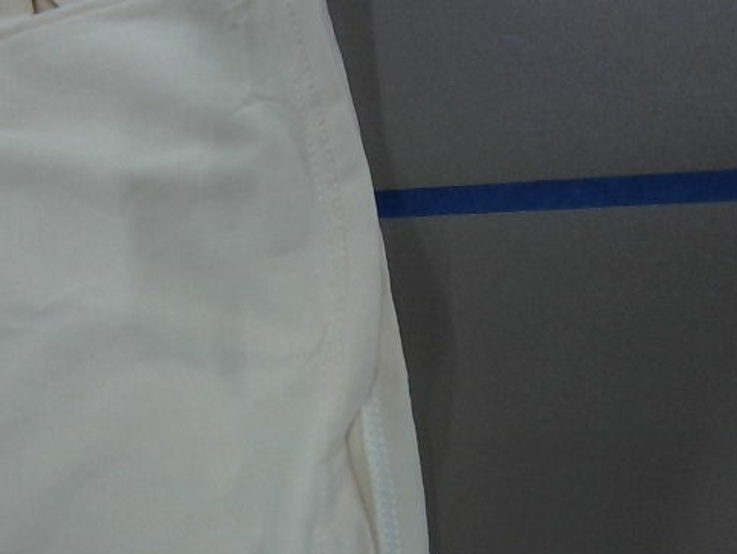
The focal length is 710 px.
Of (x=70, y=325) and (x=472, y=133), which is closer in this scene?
(x=472, y=133)

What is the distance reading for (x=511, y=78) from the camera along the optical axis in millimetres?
239

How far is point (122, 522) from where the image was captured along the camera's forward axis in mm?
263

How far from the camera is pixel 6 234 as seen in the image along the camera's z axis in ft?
0.893

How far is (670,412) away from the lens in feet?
0.756

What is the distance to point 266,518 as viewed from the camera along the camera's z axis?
250mm

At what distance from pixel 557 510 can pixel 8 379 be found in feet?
0.687

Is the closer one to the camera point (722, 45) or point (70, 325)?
point (722, 45)

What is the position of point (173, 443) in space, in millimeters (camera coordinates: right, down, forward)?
(-72, 61, 258)

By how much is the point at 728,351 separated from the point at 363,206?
0.126 m

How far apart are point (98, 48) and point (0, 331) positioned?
11.6 cm

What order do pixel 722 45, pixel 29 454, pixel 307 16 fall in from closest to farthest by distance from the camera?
pixel 722 45 → pixel 307 16 → pixel 29 454

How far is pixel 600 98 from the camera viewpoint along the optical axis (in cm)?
23.4

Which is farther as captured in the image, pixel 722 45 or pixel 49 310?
pixel 49 310

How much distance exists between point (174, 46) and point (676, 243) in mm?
188

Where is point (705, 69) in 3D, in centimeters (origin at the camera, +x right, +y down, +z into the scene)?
(10.9, -6.7, 22.8)

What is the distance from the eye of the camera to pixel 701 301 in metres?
0.229

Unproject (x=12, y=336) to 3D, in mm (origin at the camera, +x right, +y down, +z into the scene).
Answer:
(-138, 23, 271)

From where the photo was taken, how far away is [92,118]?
0.267 metres

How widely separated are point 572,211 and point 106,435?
0.614 feet

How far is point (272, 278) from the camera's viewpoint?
0.249 m

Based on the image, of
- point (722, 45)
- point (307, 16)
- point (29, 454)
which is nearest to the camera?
point (722, 45)

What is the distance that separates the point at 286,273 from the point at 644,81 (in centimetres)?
13.6
